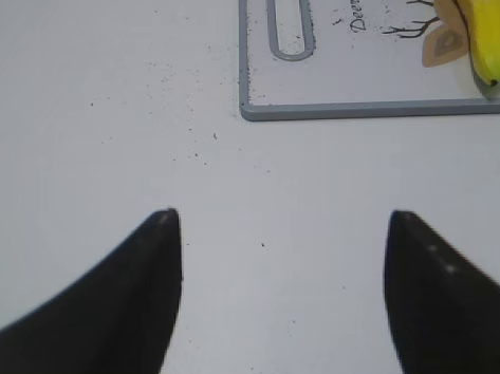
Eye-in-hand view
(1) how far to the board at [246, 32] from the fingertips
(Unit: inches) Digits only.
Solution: 14.7
